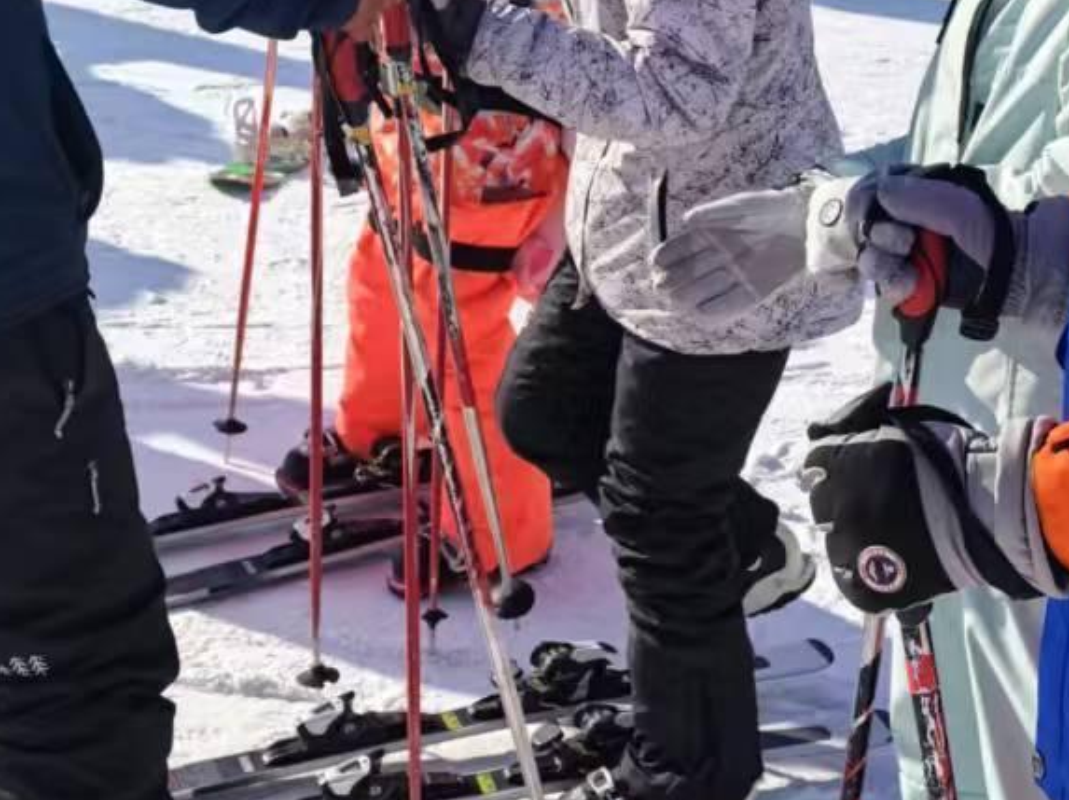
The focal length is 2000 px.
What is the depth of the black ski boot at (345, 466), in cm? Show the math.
Opposite edges: (277, 468), (400, 468)
True size ≈ 28.4 cm
Size in pixels = 400 - 277 = 123 px
Depth = focal length · true size / size in pixels = 2000 · 28.4 / 123 = 461.8 cm
